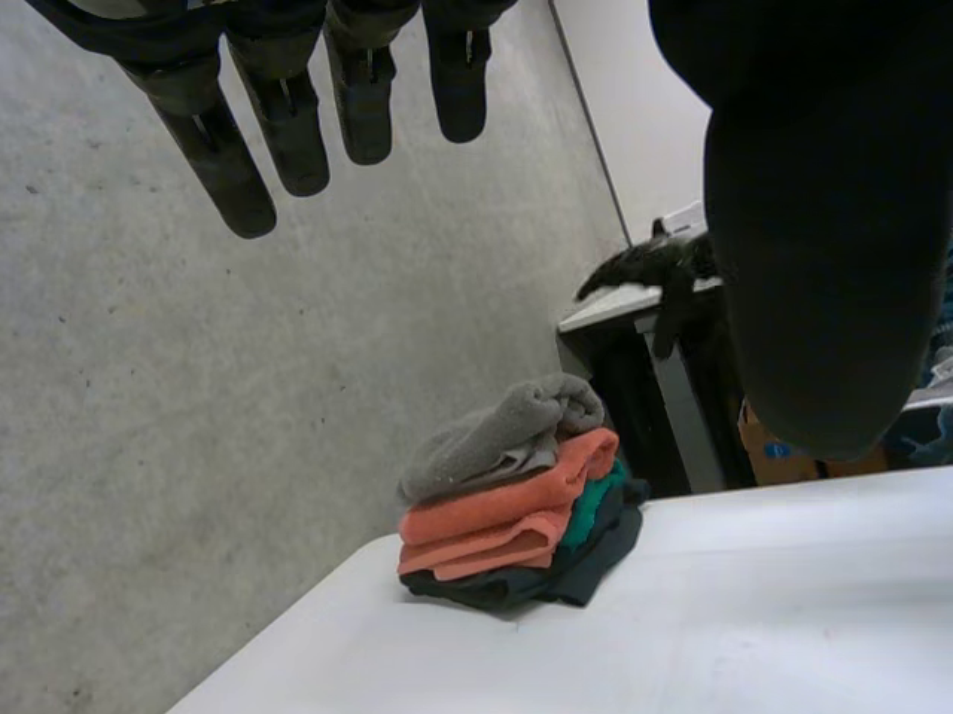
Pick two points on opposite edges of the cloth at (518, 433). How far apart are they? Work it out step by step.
Actual size ≈ 24.0 cm
Edges: (405, 499), (592, 391)
Size in the image = sqrt((592 - 405)^2 + (499 - 391)^2) = 216 px
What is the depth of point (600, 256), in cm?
231.9
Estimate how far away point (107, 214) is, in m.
0.716
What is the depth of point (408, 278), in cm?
121.0
